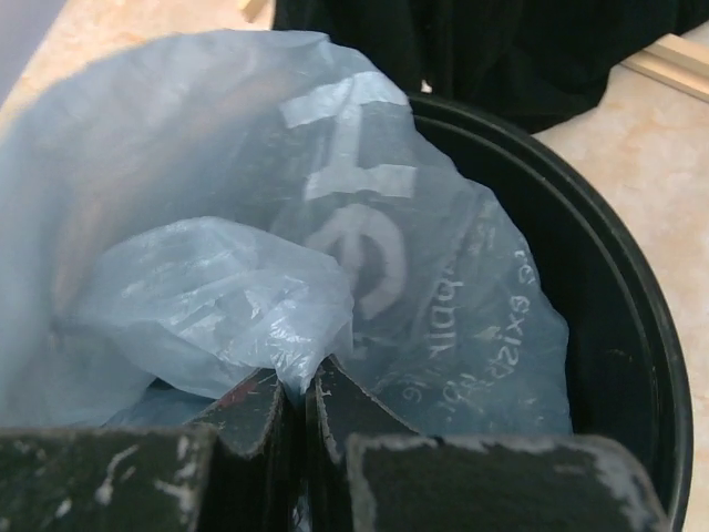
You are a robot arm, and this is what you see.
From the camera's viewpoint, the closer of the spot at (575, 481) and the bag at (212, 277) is the spot at (575, 481).
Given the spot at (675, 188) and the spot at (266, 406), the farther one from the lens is the spot at (675, 188).
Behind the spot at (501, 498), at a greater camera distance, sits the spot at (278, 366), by 72 millimetres.
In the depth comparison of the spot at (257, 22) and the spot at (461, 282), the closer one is the spot at (461, 282).
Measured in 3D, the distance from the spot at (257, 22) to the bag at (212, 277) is 529 millimetres.
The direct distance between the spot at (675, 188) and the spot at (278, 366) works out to 433 millimetres.
